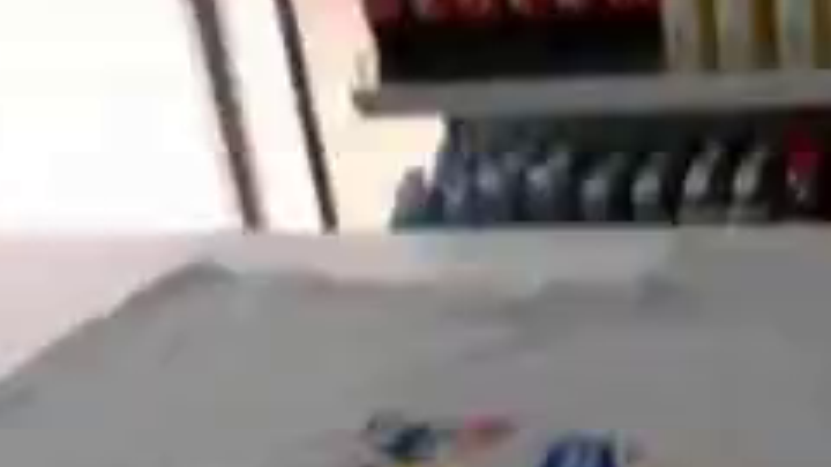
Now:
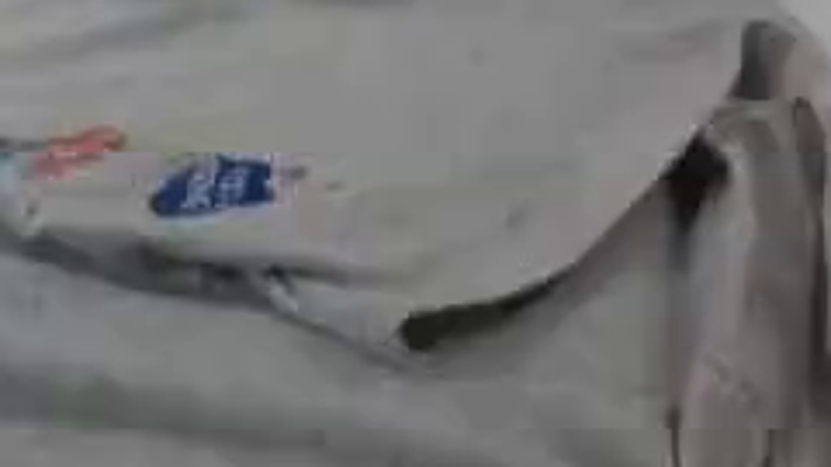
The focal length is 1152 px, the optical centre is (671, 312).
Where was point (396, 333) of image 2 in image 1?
out of view
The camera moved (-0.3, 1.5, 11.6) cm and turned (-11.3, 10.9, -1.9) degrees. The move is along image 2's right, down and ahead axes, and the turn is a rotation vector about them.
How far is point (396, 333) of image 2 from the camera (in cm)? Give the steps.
Match in image 1: out of view, so can't triangulate
Estimated depth ~ 28.5 cm
